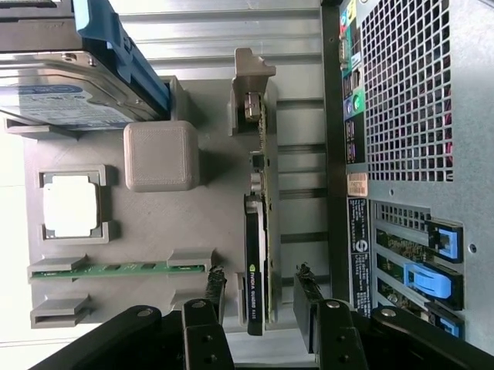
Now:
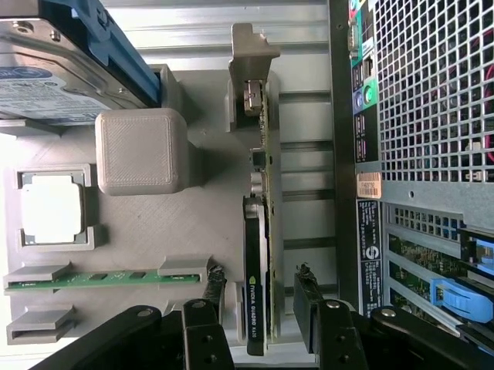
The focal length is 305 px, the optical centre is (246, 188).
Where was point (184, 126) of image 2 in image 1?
[196, 135]
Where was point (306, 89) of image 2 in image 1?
[301, 97]
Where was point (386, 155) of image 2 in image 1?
[371, 157]
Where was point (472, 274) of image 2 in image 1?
[437, 258]
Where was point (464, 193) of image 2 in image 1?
[430, 190]
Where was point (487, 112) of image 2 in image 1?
[446, 123]
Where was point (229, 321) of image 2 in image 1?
[231, 309]
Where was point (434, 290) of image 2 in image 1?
[406, 274]
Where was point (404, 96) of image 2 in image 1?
[386, 106]
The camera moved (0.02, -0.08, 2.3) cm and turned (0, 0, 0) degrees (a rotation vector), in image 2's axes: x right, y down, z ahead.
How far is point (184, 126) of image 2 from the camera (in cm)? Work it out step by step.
Same point in image 1: (196, 135)
Lens distortion: small
With the camera's turn undone = (196, 135) rotated by (0, 0, 0) degrees = (196, 135)
Parallax in x = 196 - 184 = 12 px
Pixels from centre = 196 - 246 = -50 px
Depth = (focal length × move right - pixels from centre × move ahead) / parallax = (305 × 0.02 - (-50) × 2.3) / 12 = (6.1 - (-115)) / 12 = 121.1 / 12 = 10.1 cm
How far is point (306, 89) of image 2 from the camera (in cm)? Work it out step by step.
Same point in image 1: (301, 97)
Lens distortion: small
With the camera's turn undone = (301, 97) rotated by (0, 0, 0) degrees = (301, 97)
Parallax in y = 97 - 89 = 8 px, too small to triangulate
Depth by eye ≈ 24.6 cm
